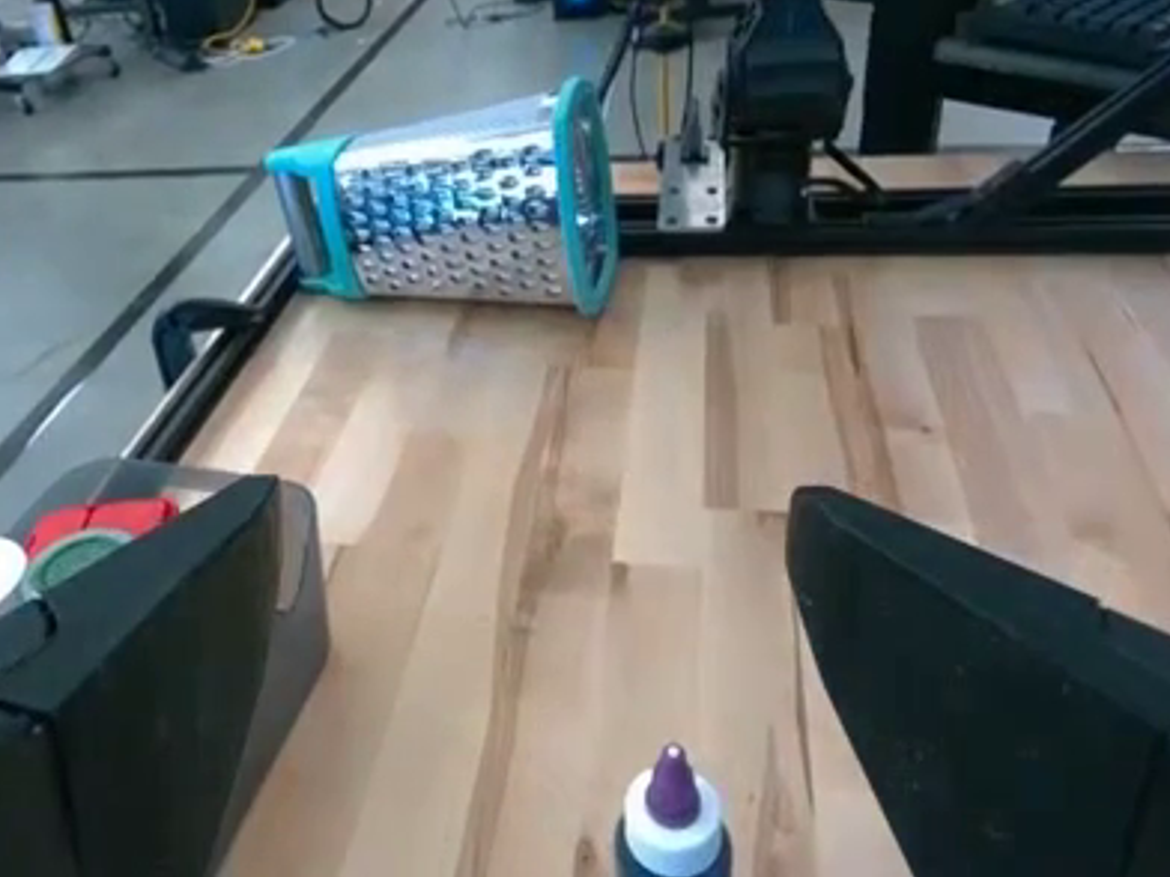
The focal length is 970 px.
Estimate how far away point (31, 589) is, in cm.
36.1
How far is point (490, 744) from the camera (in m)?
0.412
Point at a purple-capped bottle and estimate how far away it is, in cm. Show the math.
Pixel: (670, 833)
Edge pixels: (625, 811), (720, 811)
Size in the image = 720 - 625 = 95 px
Physical size ~ 2.7 cm
Depth = focal length * physical size / size in the image = 970 * 2.7 / 95 = 27.6 cm
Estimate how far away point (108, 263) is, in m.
2.806
